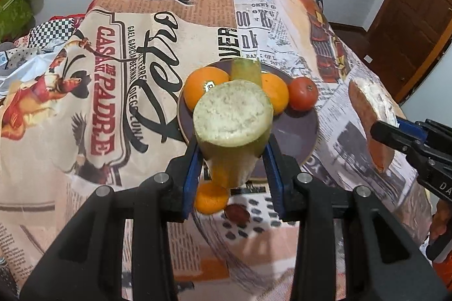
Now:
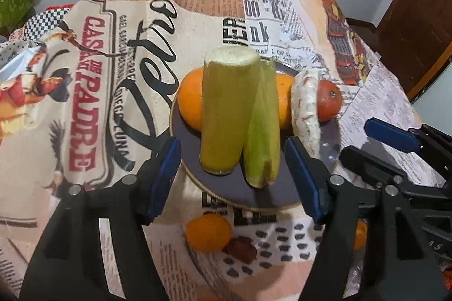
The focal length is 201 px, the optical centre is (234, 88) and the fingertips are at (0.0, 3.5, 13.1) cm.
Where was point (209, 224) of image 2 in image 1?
[210, 194]
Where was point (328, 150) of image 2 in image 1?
[307, 134]
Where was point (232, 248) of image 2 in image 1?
[229, 214]
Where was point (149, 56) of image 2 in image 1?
[157, 60]
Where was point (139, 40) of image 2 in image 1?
[147, 48]
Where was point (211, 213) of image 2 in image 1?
[211, 185]
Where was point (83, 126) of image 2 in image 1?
[102, 118]
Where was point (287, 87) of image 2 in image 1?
[270, 83]
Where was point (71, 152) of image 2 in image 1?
[92, 138]
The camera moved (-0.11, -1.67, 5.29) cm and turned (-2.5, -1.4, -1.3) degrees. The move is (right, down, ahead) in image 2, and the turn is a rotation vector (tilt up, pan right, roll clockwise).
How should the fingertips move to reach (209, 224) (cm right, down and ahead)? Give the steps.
Match in image 1: (210, 194)
Lens distortion: too large to triangulate
Depth by eye ~ 13.0 cm
Right of the camera ~ -1.9 cm
Down from the camera ~ 10.5 cm
From the fingertips = (right, down, depth) - fingertips = (-1.9, 10.5, 13.0) - (0.0, 3.5, 13.1) = (-1.9, 7.0, -0.1) cm
Would the fingertips close on that exact spot? no
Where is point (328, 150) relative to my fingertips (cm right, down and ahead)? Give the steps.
Match in image 1: (307, 134)
Lens distortion: too large to triangulate
Depth by eye ~ 20.4 cm
Right of the camera ~ 10.8 cm
Down from the camera ~ 7.0 cm
From the fingertips = (right, down, depth) - fingertips = (10.8, 7.0, 20.4) - (0.0, 3.5, 13.1) = (10.8, 3.5, 7.3) cm
Would the fingertips close on that exact spot? no
